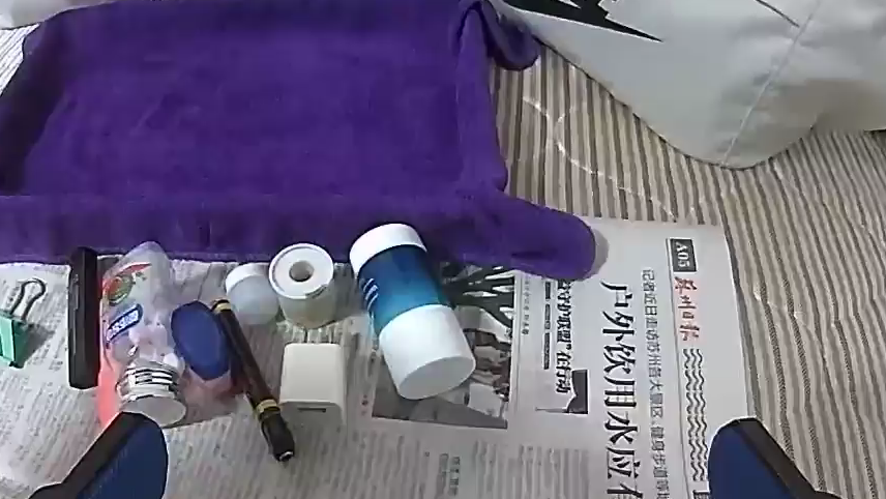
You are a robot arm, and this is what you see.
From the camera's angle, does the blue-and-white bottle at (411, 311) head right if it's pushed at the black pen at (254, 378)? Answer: no
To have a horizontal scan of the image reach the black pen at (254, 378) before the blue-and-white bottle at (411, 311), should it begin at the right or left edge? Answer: left
